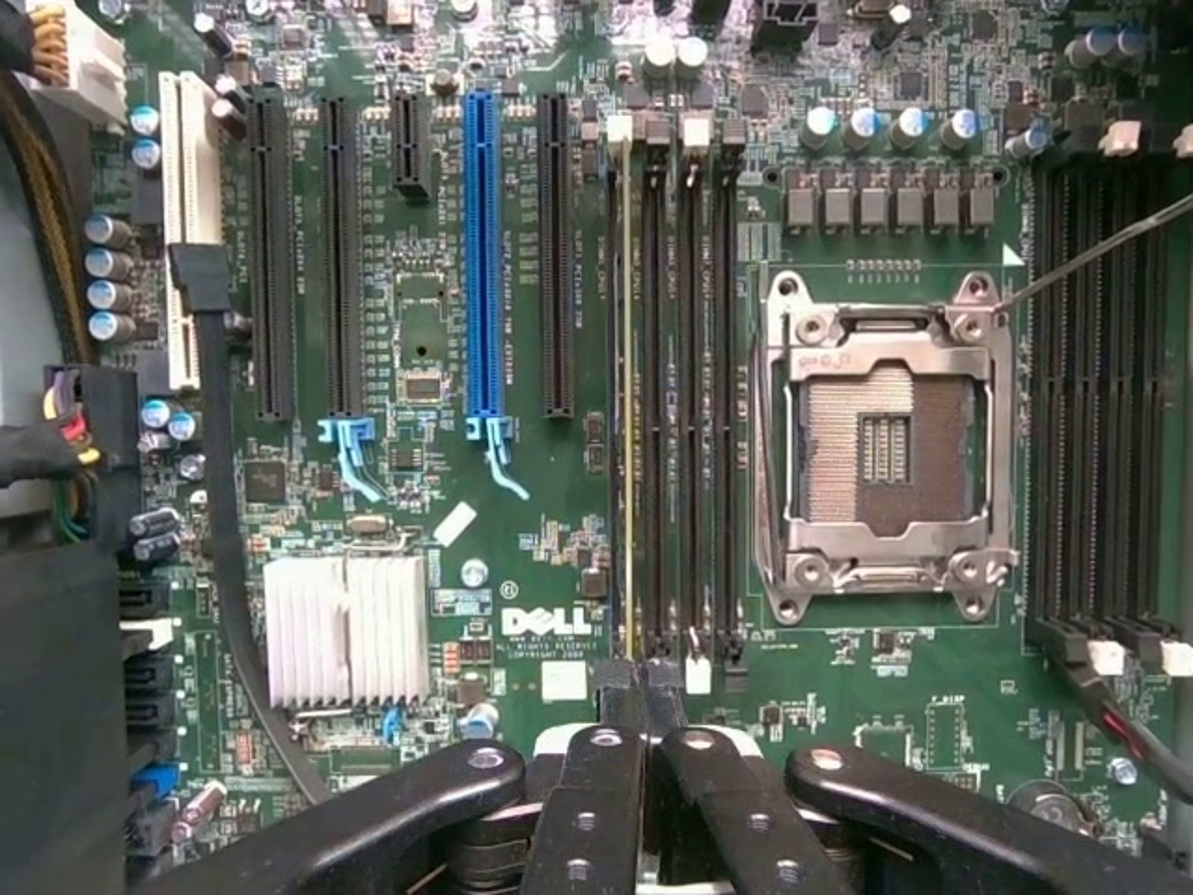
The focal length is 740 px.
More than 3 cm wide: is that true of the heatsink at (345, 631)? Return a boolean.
true
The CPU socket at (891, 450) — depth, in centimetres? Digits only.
21.5
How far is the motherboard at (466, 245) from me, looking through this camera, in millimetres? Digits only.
208
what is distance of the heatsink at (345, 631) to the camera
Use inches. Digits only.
8.4
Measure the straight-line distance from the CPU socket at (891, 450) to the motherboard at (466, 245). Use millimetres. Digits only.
137
